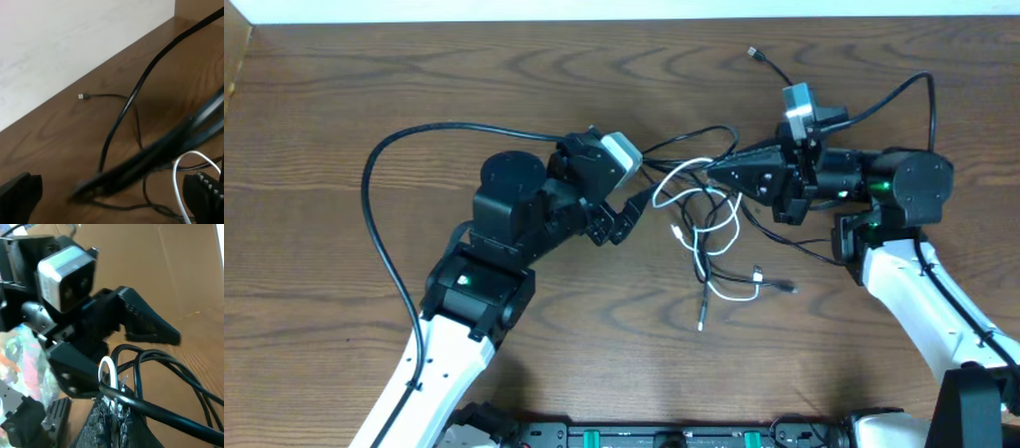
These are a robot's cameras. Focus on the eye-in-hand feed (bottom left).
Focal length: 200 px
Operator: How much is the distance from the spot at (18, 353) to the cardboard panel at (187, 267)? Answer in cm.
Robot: Roughly 90.9 cm.
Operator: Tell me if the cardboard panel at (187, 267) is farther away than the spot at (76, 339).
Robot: Yes
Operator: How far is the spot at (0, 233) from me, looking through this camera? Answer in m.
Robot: I'd estimate 0.832 m.
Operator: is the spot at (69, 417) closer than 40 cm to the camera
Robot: No
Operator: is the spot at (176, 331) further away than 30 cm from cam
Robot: No
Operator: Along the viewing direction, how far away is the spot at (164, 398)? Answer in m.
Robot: Looks like 0.547 m.
